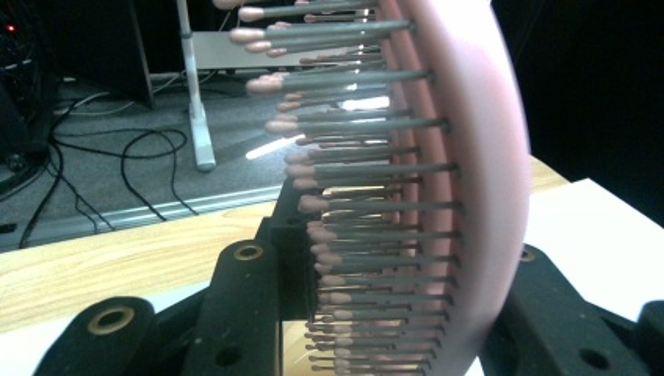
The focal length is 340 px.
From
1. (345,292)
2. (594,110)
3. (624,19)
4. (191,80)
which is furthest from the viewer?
(191,80)

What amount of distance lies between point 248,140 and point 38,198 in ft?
2.482

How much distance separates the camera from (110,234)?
32.7 cm

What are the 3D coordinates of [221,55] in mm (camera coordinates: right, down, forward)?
(-472, -566, 1445)

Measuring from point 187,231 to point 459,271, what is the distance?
33.0cm

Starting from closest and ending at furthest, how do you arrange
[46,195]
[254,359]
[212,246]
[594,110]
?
1. [254,359]
2. [212,246]
3. [594,110]
4. [46,195]

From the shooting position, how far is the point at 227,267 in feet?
0.235

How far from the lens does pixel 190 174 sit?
4.244 ft

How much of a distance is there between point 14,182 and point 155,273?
123.5 cm

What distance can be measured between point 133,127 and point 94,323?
165.2 cm

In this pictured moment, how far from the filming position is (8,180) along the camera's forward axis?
113.3 cm

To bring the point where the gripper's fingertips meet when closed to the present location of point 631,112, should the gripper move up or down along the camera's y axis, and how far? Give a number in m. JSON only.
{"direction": "up", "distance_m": 0.213}

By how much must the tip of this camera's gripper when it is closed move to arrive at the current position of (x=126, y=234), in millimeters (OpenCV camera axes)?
(-210, 37, 216)

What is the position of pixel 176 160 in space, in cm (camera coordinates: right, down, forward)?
(-61.7, -11.0, 134.1)

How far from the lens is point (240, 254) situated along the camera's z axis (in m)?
0.077

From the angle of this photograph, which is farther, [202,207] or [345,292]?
[202,207]

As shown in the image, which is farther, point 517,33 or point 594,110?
point 517,33

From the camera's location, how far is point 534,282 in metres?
0.067

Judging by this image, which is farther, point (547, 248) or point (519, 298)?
point (547, 248)

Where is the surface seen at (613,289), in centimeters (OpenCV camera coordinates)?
(27.3, 9.8, 32.8)

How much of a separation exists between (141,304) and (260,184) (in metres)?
1.269

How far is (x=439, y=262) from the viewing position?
2.46 inches

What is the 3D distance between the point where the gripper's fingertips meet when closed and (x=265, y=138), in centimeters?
146.9

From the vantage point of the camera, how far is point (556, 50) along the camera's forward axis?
3.543 feet

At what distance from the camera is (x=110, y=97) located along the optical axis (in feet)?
5.283

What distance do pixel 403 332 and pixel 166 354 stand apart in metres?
0.047

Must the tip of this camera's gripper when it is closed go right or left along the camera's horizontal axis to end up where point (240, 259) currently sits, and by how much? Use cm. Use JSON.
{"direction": "left", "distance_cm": 3.0}
